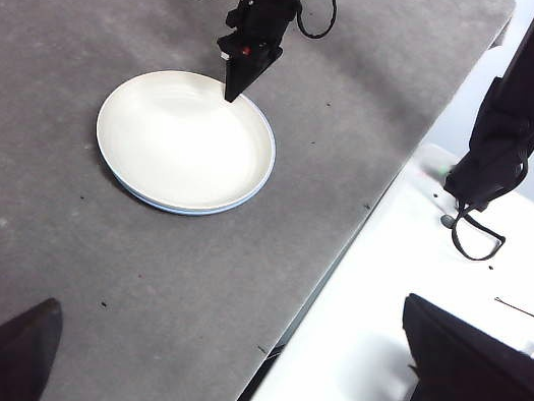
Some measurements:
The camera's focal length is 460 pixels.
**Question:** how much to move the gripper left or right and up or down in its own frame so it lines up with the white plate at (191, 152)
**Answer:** left: 5.2 cm, then down: 6.9 cm

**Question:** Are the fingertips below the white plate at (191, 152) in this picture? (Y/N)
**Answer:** Y

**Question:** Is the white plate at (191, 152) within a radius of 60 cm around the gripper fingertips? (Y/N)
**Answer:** Y

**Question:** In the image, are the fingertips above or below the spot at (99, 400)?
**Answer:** above

